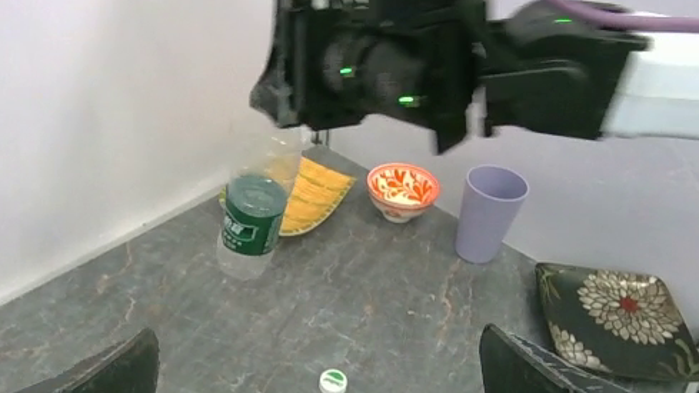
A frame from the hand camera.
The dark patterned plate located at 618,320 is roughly 19.5 cm across.
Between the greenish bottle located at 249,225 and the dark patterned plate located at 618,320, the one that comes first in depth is the greenish bottle.
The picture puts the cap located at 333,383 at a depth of 66.2 cm.
